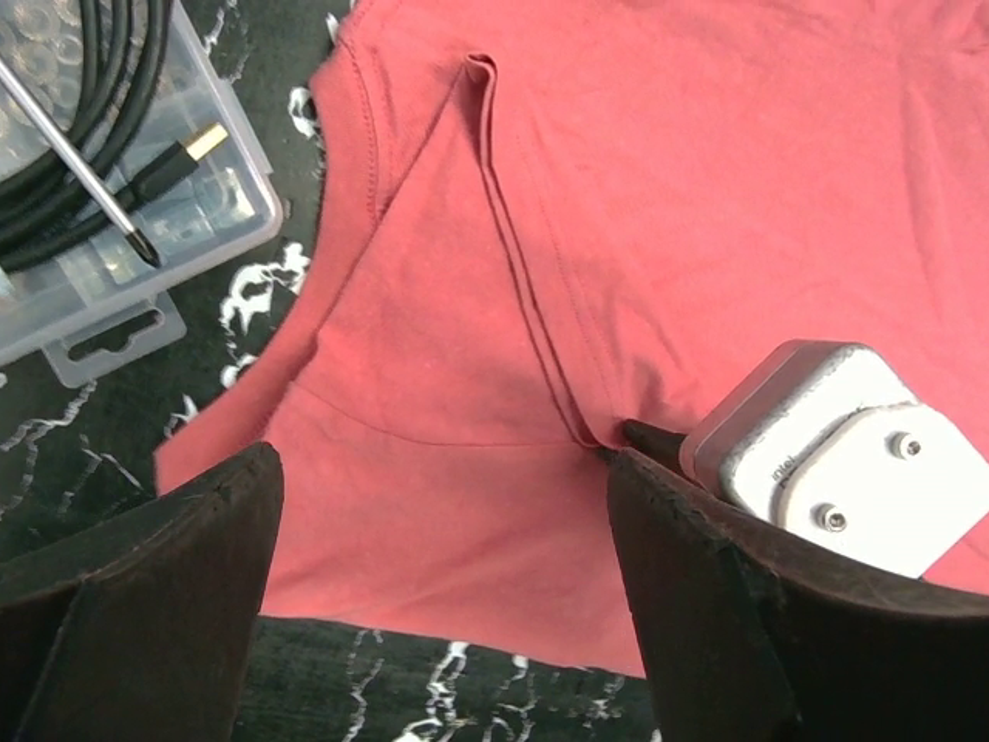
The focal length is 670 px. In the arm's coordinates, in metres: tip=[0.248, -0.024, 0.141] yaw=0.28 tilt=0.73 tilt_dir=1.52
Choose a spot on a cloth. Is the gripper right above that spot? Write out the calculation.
Cloth: at (654, 186)
Where the gripper would land: (359, 365)
Offset right in the picture ≈ 0.129 m
Offset up in the picture ≈ 0.073 m
Picture right, in the arm's axes = (cos(yaw), sin(yaw)) = (cos(0.28), sin(0.28)) = (0.961, 0.276)
Picture up, in the arm's axes = (-sin(yaw), cos(yaw)) = (-0.276, 0.961)
Move = offset right × picture right + offset up × picture up = 0.129 × (0.961, 0.276) + 0.073 × (-0.276, 0.961) = (0.104, 0.106) m
Goal = tip + move = (0.248, -0.024) + (0.104, 0.106) = (0.352, 0.082) m
Distance to move = √(0.104² + 0.106²) = 0.148 m
Lined up (within 0.02 m)? 0.148 ≥ 0.02, so no
